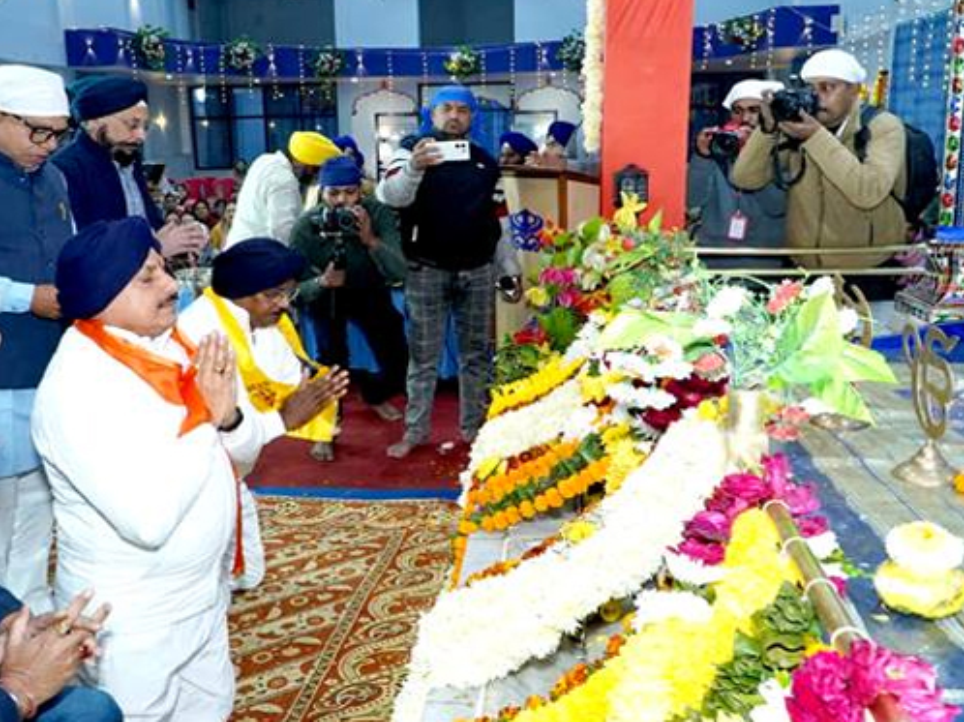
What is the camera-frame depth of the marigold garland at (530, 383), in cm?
297.5
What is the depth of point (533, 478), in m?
2.381
